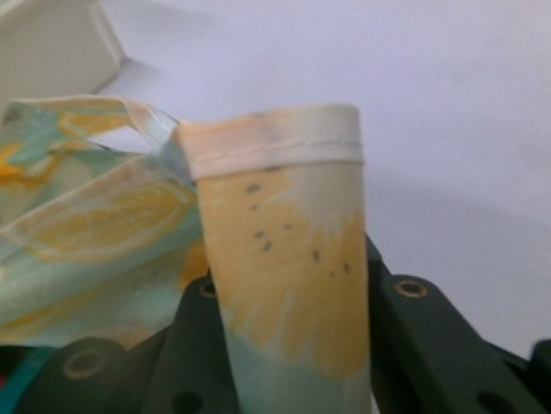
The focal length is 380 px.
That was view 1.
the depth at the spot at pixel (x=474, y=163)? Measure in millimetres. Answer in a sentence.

The estimated depth of the spot at pixel (x=474, y=163) from the camera is 165 millimetres.

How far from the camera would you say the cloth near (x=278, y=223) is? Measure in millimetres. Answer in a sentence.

Measured from the camera, the cloth near (x=278, y=223) is 55 millimetres away.

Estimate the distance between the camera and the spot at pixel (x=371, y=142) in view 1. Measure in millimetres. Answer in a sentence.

The distance from the camera to the spot at pixel (x=371, y=142) in view 1 is 186 millimetres.

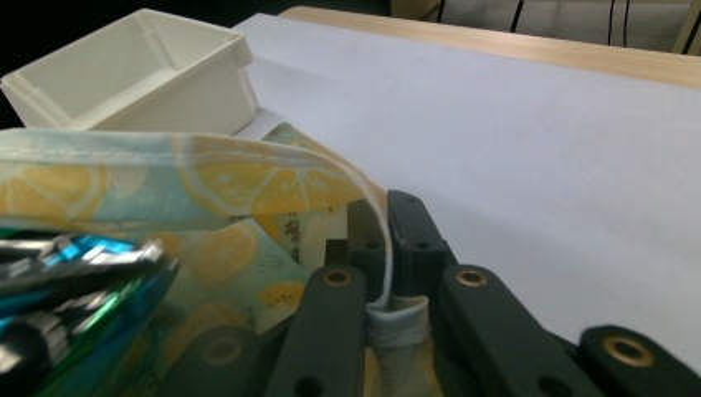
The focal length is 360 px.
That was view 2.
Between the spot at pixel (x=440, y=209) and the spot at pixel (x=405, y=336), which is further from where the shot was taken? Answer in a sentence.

Of the spot at pixel (x=405, y=336) and the spot at pixel (x=440, y=209), the camera is farther from the spot at pixel (x=440, y=209).

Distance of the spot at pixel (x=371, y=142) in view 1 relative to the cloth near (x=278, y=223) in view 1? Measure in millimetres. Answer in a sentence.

Measured point to point, the cloth near (x=278, y=223) in view 1 and the spot at pixel (x=371, y=142) in view 1 are 143 millimetres apart.

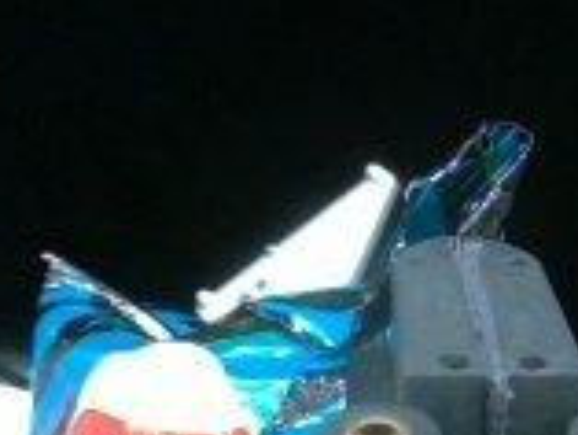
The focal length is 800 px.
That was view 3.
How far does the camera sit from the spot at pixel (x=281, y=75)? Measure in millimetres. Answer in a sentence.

In this image, the depth of the spot at pixel (x=281, y=75) is roughly 1238 millimetres.

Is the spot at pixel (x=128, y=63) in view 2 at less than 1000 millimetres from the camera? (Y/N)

Y

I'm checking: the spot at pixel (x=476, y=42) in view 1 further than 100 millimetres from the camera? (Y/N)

Y

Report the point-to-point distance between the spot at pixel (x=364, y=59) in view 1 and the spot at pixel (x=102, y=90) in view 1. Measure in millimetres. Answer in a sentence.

The vector from the spot at pixel (x=364, y=59) in view 1 to the spot at pixel (x=102, y=90) in view 1 has a length of 198 millimetres.

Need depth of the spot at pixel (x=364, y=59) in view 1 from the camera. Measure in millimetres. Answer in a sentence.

The distance from the camera to the spot at pixel (x=364, y=59) in view 1 comes out to 224 millimetres.

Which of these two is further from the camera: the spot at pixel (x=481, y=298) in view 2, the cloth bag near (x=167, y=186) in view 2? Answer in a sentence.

Ranking the spot at pixel (x=481, y=298) in view 2 and the cloth bag near (x=167, y=186) in view 2 by depth, the farther comes out as the cloth bag near (x=167, y=186) in view 2.

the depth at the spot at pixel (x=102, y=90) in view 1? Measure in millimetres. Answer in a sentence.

The range from the camera to the spot at pixel (x=102, y=90) in view 1 is 285 millimetres.

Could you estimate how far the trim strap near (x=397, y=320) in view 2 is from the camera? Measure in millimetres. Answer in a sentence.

The estimated depth of the trim strap near (x=397, y=320) in view 2 from the camera is 75 millimetres.

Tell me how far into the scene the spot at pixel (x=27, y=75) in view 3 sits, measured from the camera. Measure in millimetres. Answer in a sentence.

The estimated depth of the spot at pixel (x=27, y=75) in view 3 from the camera is 1368 millimetres.

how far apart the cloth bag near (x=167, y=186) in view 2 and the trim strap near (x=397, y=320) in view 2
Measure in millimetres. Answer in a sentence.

In the real scene, the cloth bag near (x=167, y=186) in view 2 and the trim strap near (x=397, y=320) in view 2 are separated by 64 millimetres, point to point.

